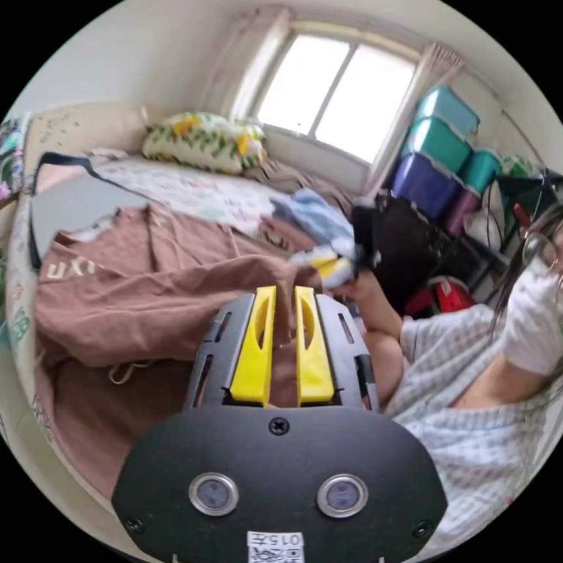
camera to the spot at column 292, row 135 distance pls
Reply in plain English.
Measured from the camera, the spot at column 292, row 135 is 58.0 inches away.
How far back from the lens is the spot at column 213, row 213? Reply in plain English.
The distance from the camera to the spot at column 213, row 213 is 25.8 inches.
How far from the camera would you say the spot at column 345, row 269 is? Reply in plain English.
The spot at column 345, row 269 sits 11.2 inches from the camera.
please estimate depth for the spot at column 310, row 127
Reply in plain English.
The scene depth at the spot at column 310, row 127 is 59.4 inches.
How far does the spot at column 121, row 248 lie from the point of view of this shot? Reply in plain English.
The scene depth at the spot at column 121, row 248 is 12.8 inches.
From where this photo was taken, how far away is the spot at column 423, row 241? Reply in plain English.
The spot at column 423, row 241 has a depth from the camera of 38.6 inches.
